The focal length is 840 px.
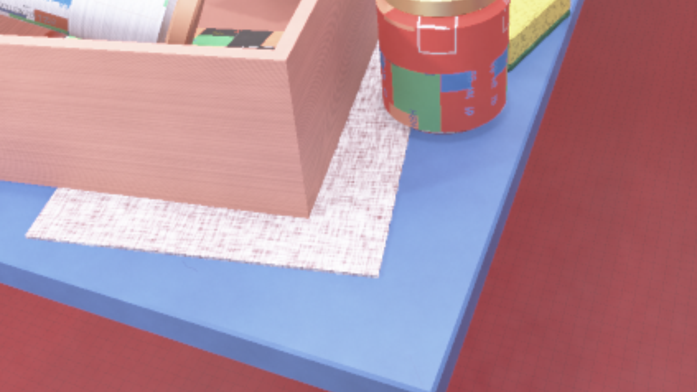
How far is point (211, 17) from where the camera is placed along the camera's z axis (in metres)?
0.73

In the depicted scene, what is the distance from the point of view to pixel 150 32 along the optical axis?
20.94 inches

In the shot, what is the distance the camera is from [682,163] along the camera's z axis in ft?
6.22

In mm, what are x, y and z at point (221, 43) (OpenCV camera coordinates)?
(-93, -112, 607)

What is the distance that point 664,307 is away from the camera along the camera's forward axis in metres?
1.62

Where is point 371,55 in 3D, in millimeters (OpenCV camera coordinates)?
(18, -112, 667)

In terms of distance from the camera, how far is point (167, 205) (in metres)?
0.56

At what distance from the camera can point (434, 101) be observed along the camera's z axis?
0.56m

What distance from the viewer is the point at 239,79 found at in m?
0.47

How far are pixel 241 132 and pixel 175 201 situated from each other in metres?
0.09

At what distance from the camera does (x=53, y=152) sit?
553 mm

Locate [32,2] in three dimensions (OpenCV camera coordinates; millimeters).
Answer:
(-206, -126, 521)

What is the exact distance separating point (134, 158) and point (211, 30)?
145 mm

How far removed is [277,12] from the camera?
72.8 cm
